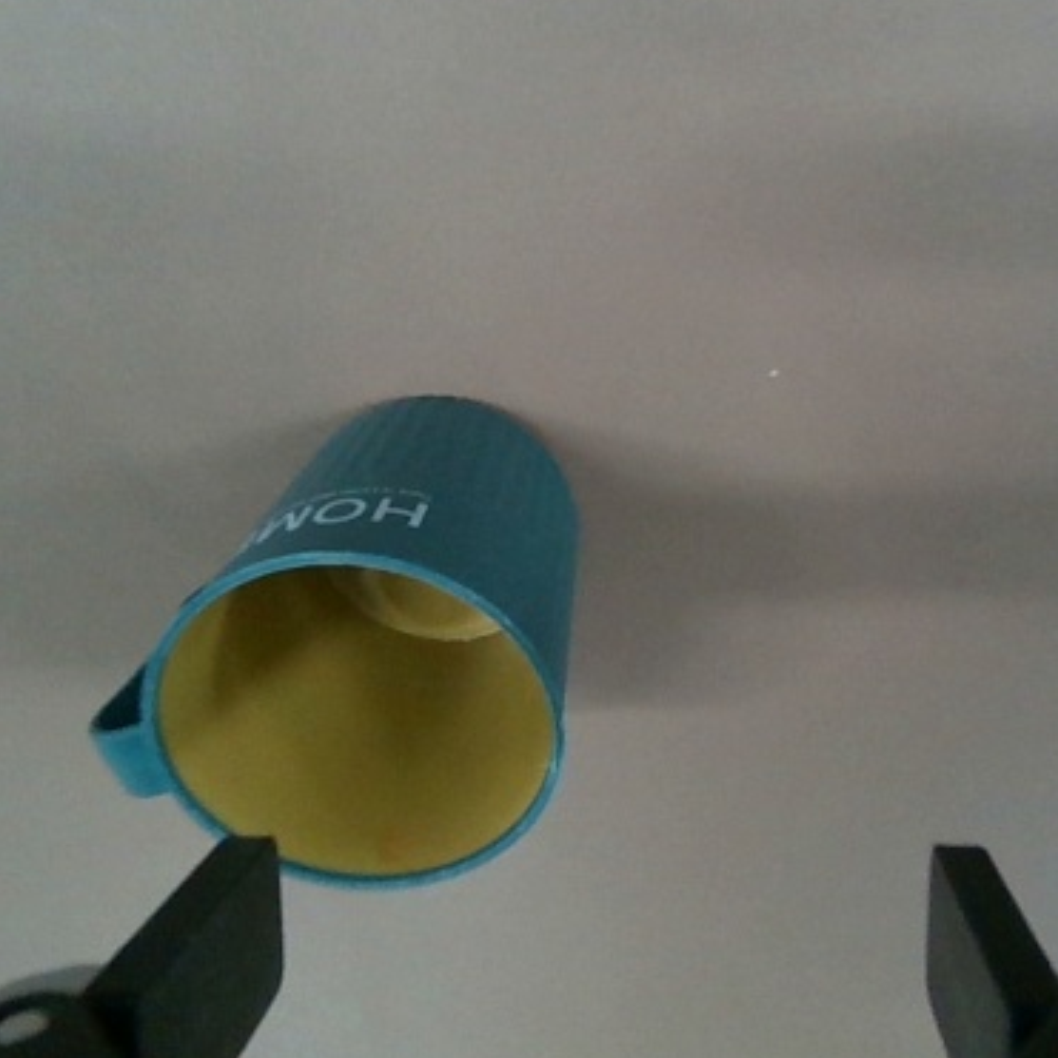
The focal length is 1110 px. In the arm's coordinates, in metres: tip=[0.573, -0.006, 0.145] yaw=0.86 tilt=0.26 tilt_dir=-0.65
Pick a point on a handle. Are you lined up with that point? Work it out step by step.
Handle: pixel (121, 731)
Spot straight below the gripper: (633, 485)
Error right in the picture ≈ -0.112 m
Error up in the picture ≈ -0.026 m
Picture right, in the arm's axes = (cos(yaw), sin(yaw)) = (cos(0.86), sin(0.86)) = (0.652, 0.758)
Picture up, in the arm's axes = (-sin(yaw), cos(yaw)) = (-0.758, 0.652)
Move = error right × picture right + error up × picture up = -0.112 × (0.652, 0.758) + (-0.026) × (-0.758, 0.652) = (-0.053, -0.102) m
Target = tip + move = (0.573, -0.006) + (-0.053, -0.102) = (0.520, -0.108) m
Distance to move = √((-0.053)² + (-0.102)²) = 0.115 m
Lined up (within 0.02 m)? 0.115 ≥ 0.02, so no
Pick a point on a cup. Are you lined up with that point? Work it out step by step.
Cup: pixel (349, 700)
Spot straight below the gripper: (633, 485)
Error right in the picture ≈ -0.074 m
Error up in the picture ≈ -0.044 m
Picture right, in the arm's axes = (cos(yaw), sin(yaw)) = (cos(0.86), sin(0.86)) = (0.652, 0.758)
Picture up, in the arm's axes = (-sin(yaw), cos(yaw)) = (-0.758, 0.652)
Move = error right × picture right + error up × picture up = -0.074 × (0.652, 0.758) + (-0.044) × (-0.758, 0.652) = (-0.015, -0.085) m
Target = tip + move = (0.573, -0.006) + (-0.015, -0.085) = (0.558, -0.091) m
Distance to move = √((-0.015)² + (-0.085)²) = 0.086 m
Lined up (within 0.02 m)? 0.086 ≥ 0.02, so no
